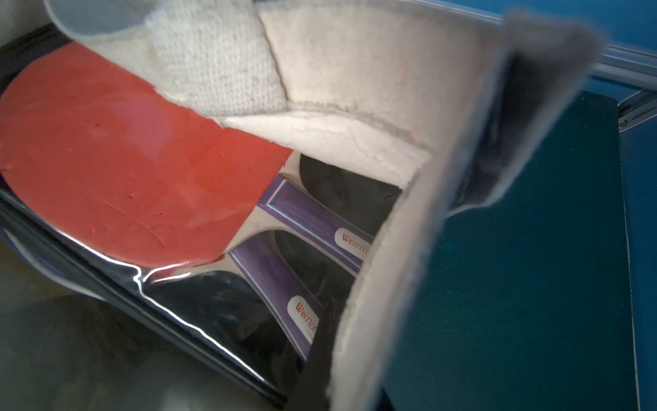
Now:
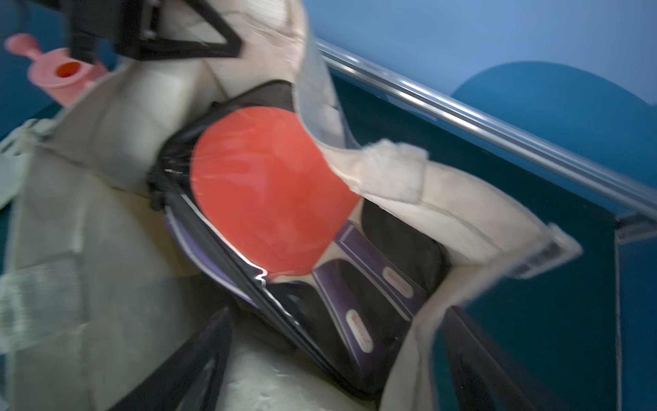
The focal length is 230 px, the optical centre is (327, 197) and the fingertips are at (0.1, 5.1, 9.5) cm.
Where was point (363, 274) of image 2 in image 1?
[310, 245]
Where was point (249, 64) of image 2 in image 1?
out of view
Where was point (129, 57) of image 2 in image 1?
out of view
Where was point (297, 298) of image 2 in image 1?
[213, 297]
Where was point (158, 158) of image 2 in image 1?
out of view
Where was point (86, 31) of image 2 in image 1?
out of view
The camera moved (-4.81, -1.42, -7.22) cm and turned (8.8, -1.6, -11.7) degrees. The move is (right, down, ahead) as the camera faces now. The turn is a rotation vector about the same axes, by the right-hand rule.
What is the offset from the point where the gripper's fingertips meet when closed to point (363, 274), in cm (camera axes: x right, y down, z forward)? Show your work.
In image 1: (310, 245)
Lens distortion: small
Without the rotation = (310, 245) rotated by (-8.8, 1.6, 11.7) degrees = (302, 279)
Shift in x = 302 - 363 = -61 px
Pixels from centre = 302 - 327 = -25 px
Depth = (focal length * move right - pixels from centre * move ahead) / shift = (230 * (-4.81) - (-25) * (-7.22)) / (-61) = (-1106.3 - 180.5) / (-61) = -1286.8 / (-61) = 21.1 cm
Right of the camera ≈ 3.3 cm
Down from the camera ≈ 6.7 cm
Offset = (right, down, depth) - fingertips = (3.3, 6.7, 21.1) - (0.1, 5.1, 9.5) = (3.2, 1.6, 11.6) cm
Would the fingertips close on that exact spot? no
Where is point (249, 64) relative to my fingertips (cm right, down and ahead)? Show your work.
In image 1: out of view, so can't triangulate
Estimated depth ≈ 22.4 cm
Right of the camera ≈ -7.7 cm
Down from the camera ≈ -12.0 cm
Offset = (right, down, depth) - fingertips = (-7.7, -12.0, 22.4) - (0.1, 5.1, 9.5) = (-7.8, -17.1, 12.9) cm
Would the fingertips close on that exact spot? no
